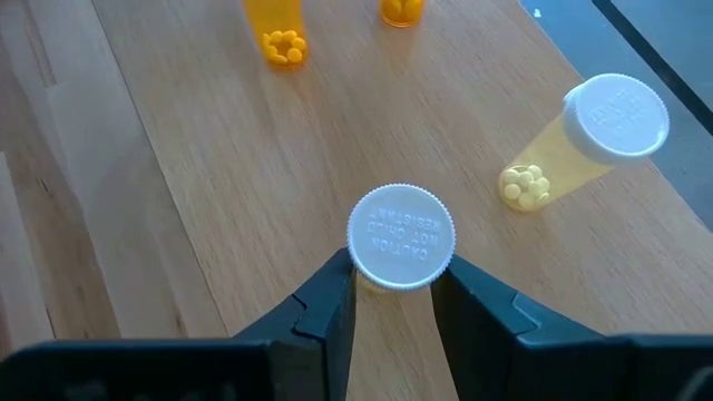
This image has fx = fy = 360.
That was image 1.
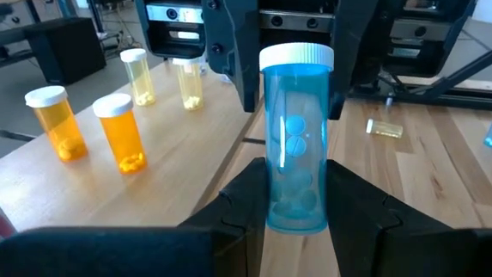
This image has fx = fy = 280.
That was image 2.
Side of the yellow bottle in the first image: right.
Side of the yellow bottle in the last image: left.
